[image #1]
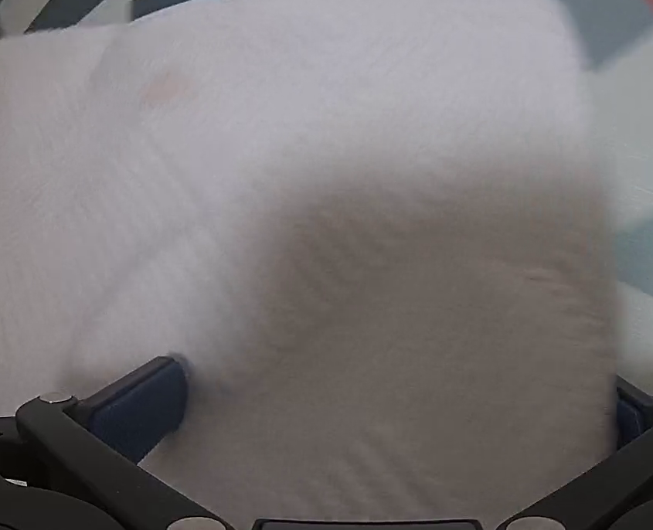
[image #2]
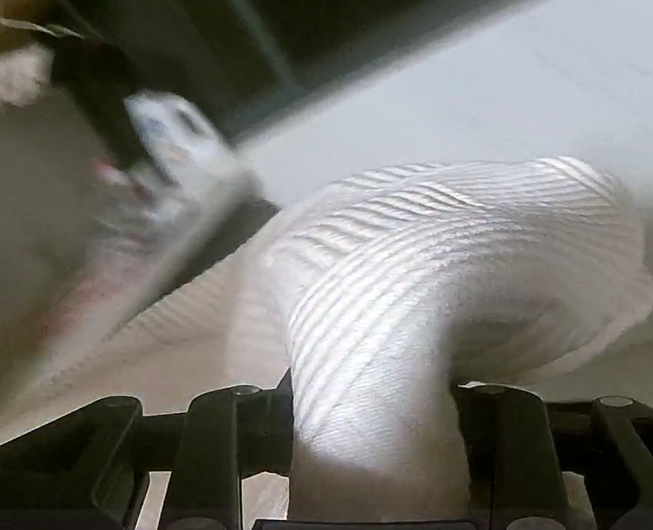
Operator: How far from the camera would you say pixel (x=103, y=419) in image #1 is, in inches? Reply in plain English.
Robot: Approximately 4.1 inches.
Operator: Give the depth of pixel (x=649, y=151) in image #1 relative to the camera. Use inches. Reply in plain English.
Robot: Estimated at 7.4 inches.
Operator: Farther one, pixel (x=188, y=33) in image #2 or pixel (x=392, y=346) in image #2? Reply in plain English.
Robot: Pixel (x=188, y=33) in image #2.
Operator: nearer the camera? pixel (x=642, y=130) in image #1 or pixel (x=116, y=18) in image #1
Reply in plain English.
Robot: Pixel (x=642, y=130) in image #1, it seems.
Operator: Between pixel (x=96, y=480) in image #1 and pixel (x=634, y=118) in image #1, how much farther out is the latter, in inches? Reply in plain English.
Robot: About 5.0 inches.
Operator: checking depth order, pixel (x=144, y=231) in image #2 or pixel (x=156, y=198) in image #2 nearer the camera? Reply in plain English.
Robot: Pixel (x=144, y=231) in image #2, I think.
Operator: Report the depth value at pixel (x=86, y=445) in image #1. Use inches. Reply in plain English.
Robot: I'd say 3.1 inches.
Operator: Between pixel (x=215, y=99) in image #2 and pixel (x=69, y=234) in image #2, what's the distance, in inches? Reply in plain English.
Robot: Best guess: 22.8 inches.
